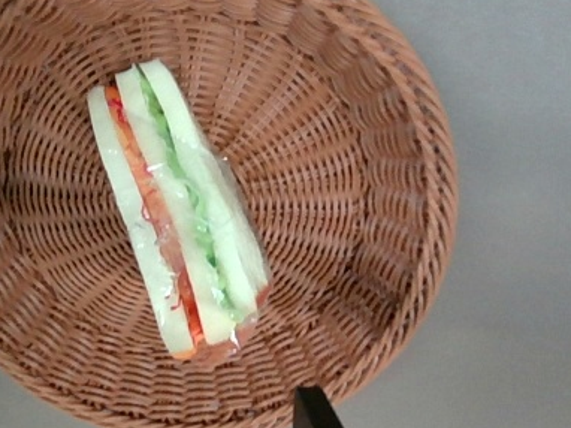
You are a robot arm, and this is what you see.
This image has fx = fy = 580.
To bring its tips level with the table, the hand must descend 8.2 inches.
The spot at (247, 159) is 0.8 inches above the table.
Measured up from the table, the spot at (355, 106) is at 0.8 inches.
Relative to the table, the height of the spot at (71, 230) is 0.6 inches.
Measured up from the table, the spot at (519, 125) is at 0.0 inches.
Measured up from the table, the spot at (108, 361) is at 1.0 inches.
